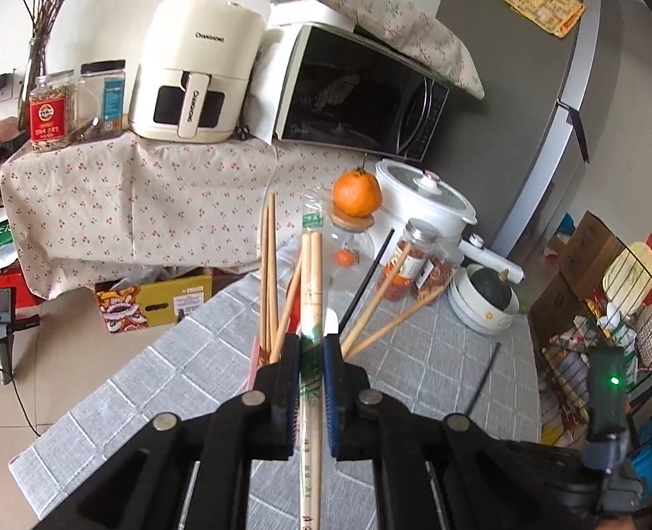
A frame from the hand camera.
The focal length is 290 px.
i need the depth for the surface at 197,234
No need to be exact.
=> 22 in
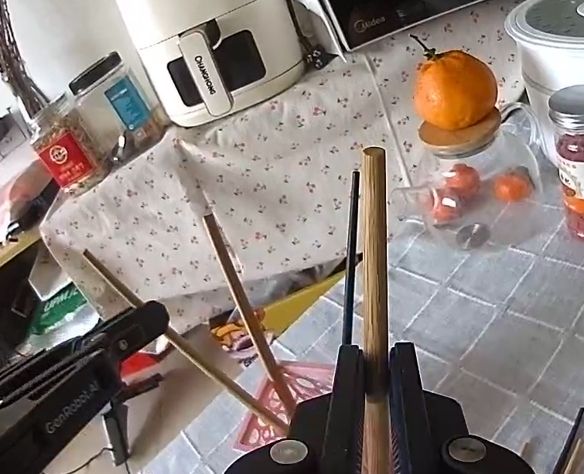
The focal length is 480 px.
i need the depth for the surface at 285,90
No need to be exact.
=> 26 in
